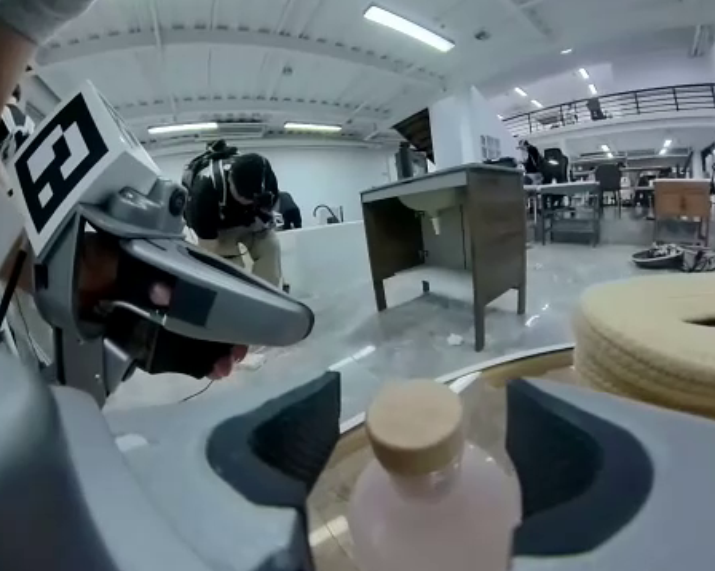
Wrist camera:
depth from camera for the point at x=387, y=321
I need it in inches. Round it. Estimated at 56in.
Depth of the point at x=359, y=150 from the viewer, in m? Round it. It's 5.55m away.
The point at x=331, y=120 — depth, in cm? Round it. Somewhere near 443cm.
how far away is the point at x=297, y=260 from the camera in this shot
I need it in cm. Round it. It's about 205cm away.
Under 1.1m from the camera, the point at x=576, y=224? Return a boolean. False
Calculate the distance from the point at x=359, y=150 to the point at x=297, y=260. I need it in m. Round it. Estimated: 4.74m.
